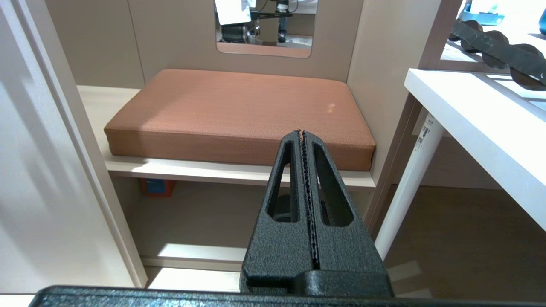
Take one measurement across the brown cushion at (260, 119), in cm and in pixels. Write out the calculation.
True span ≈ 66.4 cm
Edge pixels: (120, 110), (366, 126)
Span in pixels = √((366 − 120)² + (126 − 110)²) = 247 px
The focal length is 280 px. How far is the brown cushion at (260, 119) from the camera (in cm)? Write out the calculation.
Distance = focal length × true span ÷ span in pixels = 280 × 66.4 ÷ 247 = 75.3 cm
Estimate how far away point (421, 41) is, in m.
0.503
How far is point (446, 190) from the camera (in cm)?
129.9
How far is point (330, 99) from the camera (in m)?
0.869
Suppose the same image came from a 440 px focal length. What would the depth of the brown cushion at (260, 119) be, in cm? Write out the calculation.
Distance = focal length × true span ÷ span in pixels = 440 × 66.4 ÷ 247 = 118.3 cm
